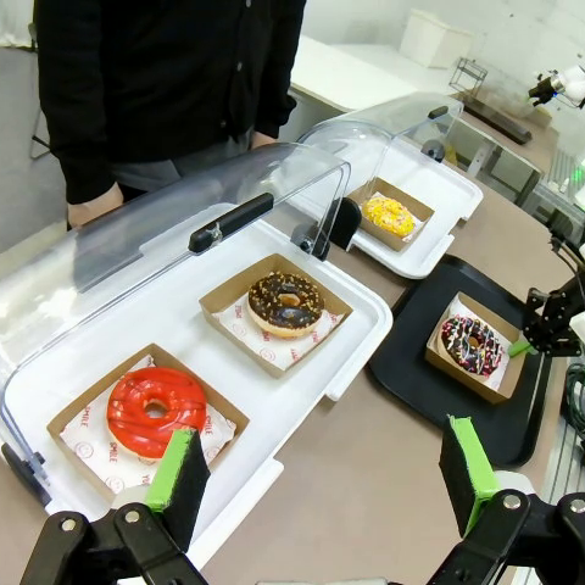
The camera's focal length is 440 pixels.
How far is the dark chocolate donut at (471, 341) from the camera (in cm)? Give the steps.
Actual span ≈ 10.0 cm
Edge pixels: (447, 319), (497, 369)
Apparent span = √((497 - 447)² + (369 - 319)²) = 71 px
Depth = focal length × actual span / apparent span = 440 × 10.0 / 71 = 62.0 cm
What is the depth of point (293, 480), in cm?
41.4
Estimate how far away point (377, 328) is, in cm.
55.2
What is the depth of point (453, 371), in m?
0.550
